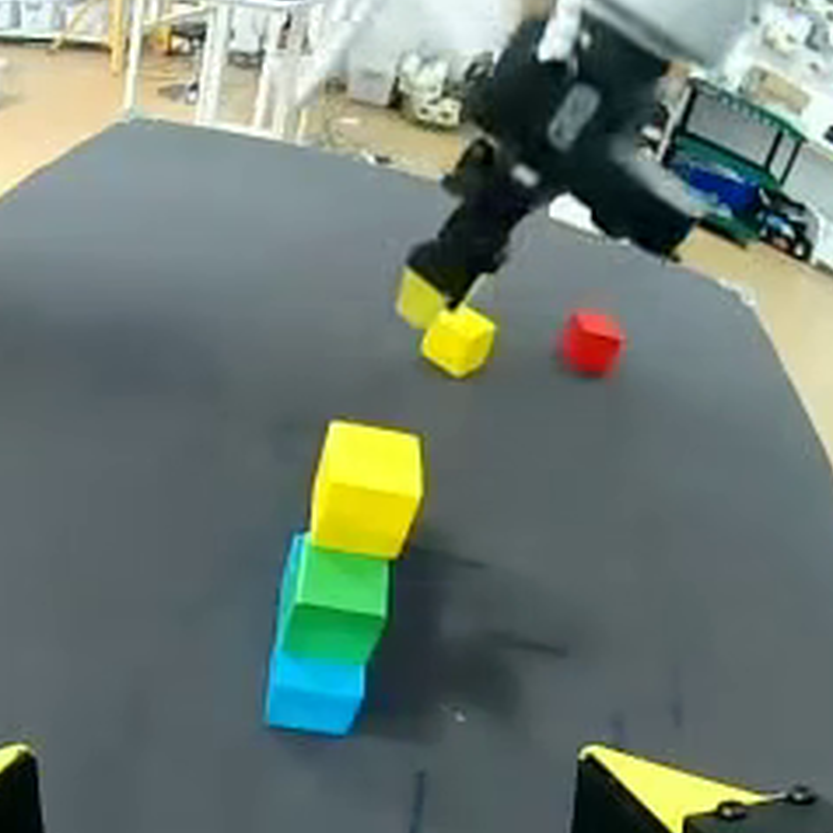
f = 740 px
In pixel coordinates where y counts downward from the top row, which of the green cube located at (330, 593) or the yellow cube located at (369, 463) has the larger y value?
The green cube

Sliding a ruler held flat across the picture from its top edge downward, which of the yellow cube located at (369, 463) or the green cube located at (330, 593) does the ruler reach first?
The yellow cube

